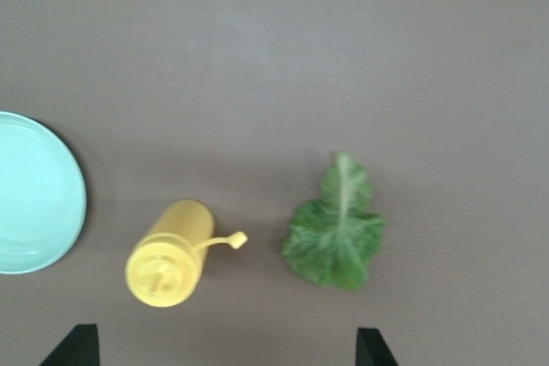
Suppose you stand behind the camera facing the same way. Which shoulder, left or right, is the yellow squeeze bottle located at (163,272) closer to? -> Left.
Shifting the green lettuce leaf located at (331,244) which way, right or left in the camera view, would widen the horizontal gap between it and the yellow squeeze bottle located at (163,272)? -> Right.
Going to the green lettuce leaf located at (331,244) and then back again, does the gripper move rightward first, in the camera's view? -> Yes.
